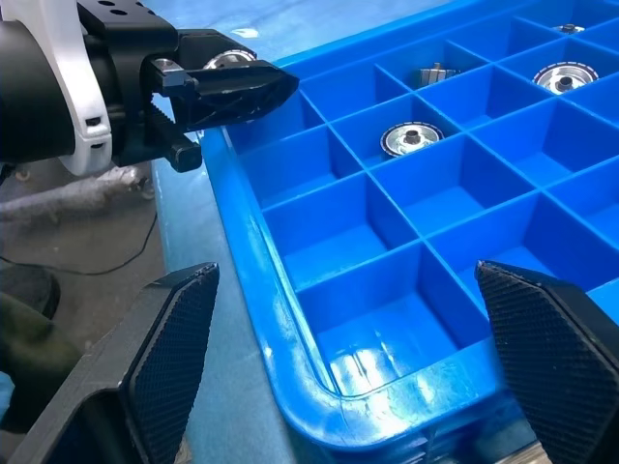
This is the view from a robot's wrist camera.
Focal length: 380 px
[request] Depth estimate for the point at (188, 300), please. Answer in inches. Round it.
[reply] 3 inches
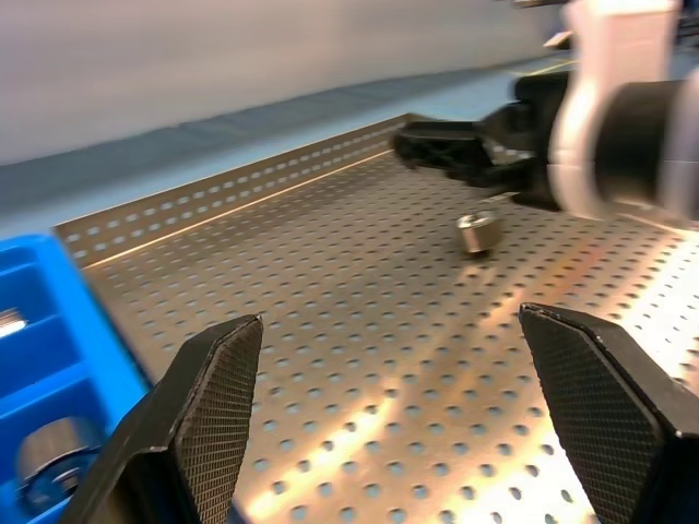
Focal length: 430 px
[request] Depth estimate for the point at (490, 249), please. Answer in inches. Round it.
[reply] 14 inches
